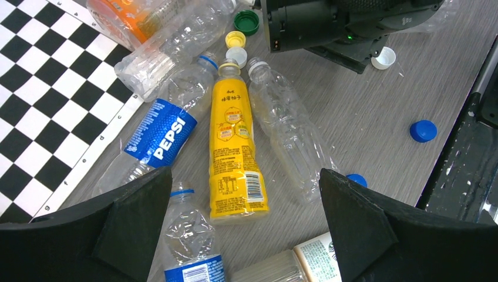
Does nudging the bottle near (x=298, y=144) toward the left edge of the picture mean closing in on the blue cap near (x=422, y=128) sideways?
no
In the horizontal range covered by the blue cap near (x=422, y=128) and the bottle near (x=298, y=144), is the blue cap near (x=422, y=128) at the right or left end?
right
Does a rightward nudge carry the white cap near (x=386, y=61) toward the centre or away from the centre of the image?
away from the centre
